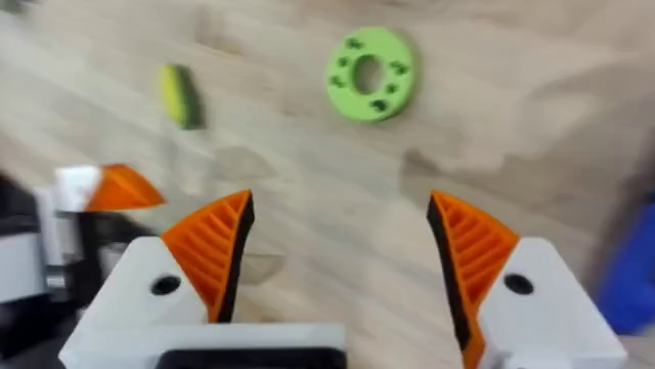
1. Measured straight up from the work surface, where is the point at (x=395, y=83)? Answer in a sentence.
It's 1.8 cm up.
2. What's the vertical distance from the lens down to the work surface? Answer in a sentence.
The camera is at 37.2 cm.
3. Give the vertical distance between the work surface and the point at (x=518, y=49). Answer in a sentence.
Its height is 0.0 cm.
